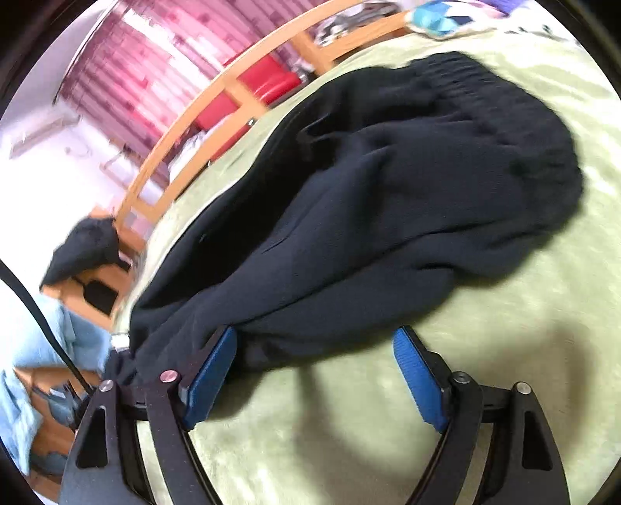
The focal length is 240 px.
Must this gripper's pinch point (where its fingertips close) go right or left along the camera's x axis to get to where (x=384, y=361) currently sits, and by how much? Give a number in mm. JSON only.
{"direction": "right", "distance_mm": 36}

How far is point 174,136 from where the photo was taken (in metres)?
0.672

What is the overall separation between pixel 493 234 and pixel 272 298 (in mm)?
114

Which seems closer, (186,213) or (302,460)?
(302,460)

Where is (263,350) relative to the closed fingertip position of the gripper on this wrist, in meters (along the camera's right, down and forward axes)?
(-0.031, 0.013, 0.002)

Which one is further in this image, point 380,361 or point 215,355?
point 380,361

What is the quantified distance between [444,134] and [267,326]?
13.6cm

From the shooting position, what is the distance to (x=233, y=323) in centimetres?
12.4

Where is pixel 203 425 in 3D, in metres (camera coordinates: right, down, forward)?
(-0.101, 0.147, 0.165)

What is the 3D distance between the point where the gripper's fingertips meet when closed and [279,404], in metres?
0.063

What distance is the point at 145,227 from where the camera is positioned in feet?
4.397

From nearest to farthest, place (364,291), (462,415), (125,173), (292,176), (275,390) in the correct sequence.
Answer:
(462,415) < (364,291) < (275,390) < (292,176) < (125,173)

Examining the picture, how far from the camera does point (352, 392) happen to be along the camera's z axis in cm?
11.7

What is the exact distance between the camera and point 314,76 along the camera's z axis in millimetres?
1196

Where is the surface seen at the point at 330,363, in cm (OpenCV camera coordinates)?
(1.0, 5.9, 13.6)

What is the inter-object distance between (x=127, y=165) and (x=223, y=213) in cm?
263.6

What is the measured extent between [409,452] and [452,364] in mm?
48

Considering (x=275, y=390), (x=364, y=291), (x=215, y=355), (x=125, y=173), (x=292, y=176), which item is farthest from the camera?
(x=125, y=173)

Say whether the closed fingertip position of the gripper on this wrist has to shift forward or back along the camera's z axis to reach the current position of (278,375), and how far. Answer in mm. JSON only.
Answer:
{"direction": "forward", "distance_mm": 25}

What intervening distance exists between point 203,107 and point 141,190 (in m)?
0.453

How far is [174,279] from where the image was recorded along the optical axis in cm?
21.3

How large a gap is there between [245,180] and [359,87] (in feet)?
0.369

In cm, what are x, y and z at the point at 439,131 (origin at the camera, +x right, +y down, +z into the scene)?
(6.4, -6.9, 9.7)

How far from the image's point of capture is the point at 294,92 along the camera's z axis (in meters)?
1.213

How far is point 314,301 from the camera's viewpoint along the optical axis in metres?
0.118

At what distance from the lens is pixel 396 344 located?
11.0cm

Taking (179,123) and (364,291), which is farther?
(179,123)
